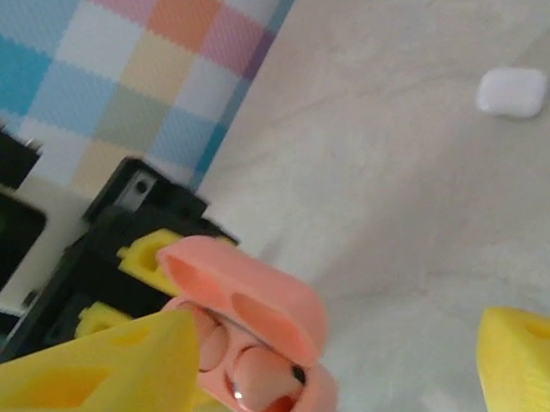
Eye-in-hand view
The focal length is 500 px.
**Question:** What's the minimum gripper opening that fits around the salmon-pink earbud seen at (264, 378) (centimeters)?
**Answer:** 1.5 cm

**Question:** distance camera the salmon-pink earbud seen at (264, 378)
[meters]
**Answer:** 0.125 m

